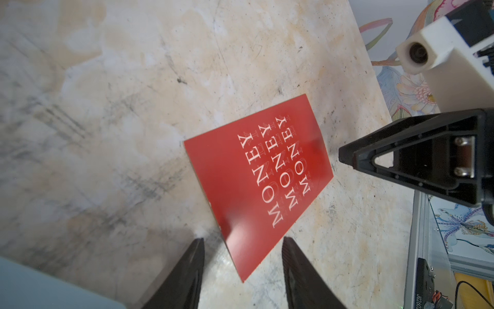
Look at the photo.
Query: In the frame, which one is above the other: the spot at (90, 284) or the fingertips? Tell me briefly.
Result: The fingertips appear above the spot at (90, 284) in the frame.
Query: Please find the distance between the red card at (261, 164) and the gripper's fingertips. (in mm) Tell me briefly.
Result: About 58 mm.
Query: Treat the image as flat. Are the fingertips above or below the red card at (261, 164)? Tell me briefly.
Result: In the image, the fingertips are below the red card at (261, 164).
